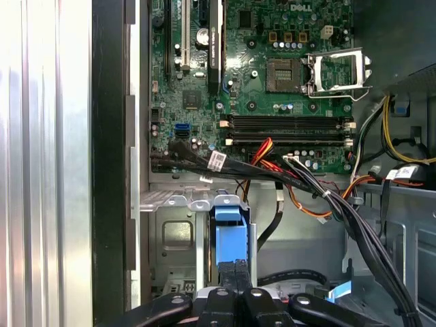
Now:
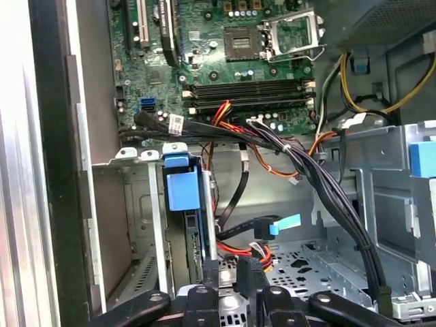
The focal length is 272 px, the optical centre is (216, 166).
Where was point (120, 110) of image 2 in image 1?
[154, 133]
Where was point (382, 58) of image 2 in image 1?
[423, 103]
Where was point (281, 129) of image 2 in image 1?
[315, 167]
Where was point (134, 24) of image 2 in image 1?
[176, 46]
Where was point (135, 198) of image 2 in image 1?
[158, 224]
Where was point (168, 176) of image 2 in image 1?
[217, 228]
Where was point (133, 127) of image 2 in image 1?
[165, 153]
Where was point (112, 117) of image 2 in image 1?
[145, 141]
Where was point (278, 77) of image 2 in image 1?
[317, 113]
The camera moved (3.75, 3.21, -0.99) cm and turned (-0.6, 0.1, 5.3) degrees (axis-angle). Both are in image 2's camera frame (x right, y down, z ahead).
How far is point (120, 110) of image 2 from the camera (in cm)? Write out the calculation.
In image 1: (154, 133)
Lens distortion: small
With the camera's turn undone = (154, 133) rotated by (0.6, -0.1, -5.3) degrees = (151, 136)
Parallax in x = 151 − 120 = 31 px
Pixels from centre = 151 − 216 = -65 px
Depth = (focal length × move right − pixels from centre × move ahead) / parallax = (272 × 3.75 − (-65) × (-0.99)) / 31 = (1020 − 64.35) / 31 = 955.65 / 31 = 30.8 cm
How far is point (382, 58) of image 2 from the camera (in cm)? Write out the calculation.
In image 1: (423, 103)
Lens distortion: small
With the camera's turn undone = (423, 103) rotated by (0.6, -0.1, -5.3) degrees = (416, 81)
Parallax in x = 416 − 382 = 34 px
Pixels from centre = 416 − 216 = 200 px
Depth = (focal length × move right − pixels from centre × move ahead) / parallax = (272 × 3.75 − 200 × (-0.99)) / 34 = (1020 − (-198)) / 34 = 1218 / 34 = 35.8 cm
